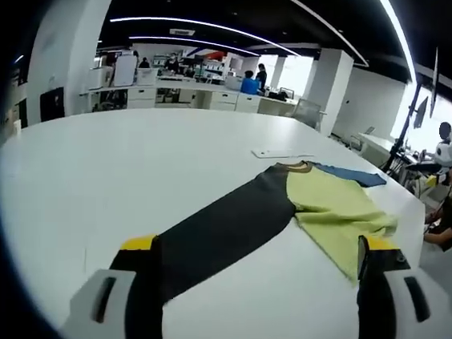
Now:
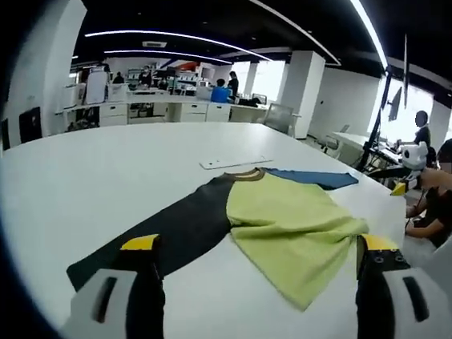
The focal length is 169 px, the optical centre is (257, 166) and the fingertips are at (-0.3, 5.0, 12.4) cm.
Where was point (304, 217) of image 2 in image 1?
[350, 208]
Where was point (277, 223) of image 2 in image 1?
[332, 210]
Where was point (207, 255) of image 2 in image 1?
[278, 235]
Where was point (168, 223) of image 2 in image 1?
[238, 206]
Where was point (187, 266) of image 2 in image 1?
[262, 246]
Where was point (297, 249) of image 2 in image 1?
[347, 234]
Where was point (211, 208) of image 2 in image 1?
[275, 194]
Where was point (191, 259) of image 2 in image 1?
[266, 239]
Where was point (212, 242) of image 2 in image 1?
[283, 224]
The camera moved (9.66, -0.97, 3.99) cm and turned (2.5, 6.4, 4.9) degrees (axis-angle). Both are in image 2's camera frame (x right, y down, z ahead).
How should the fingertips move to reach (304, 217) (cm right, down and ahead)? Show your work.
Match in image 1: (350, 208)
Lens distortion: too large to triangulate
Depth by eye ≈ 36.1 cm
Right of the camera ≈ 10.6 cm
Down from the camera ≈ 11.5 cm
Offset = (right, down, depth) − fingertips = (10.6, 11.5, 36.1) − (-0.3, 5.0, 12.4) = (10.9, 6.5, 23.7) cm
Between the fingers? no
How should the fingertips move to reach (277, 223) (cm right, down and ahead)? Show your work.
Match in image 1: (332, 210)
Lens distortion: too large to triangulate
Depth by eye ≈ 31.9 cm
Right of the camera ≈ 3.9 cm
Down from the camera ≈ 11.1 cm
Offset = (right, down, depth) − fingertips = (3.9, 11.1, 31.9) − (-0.3, 5.0, 12.4) = (4.2, 6.1, 19.5) cm
Between the fingers? no
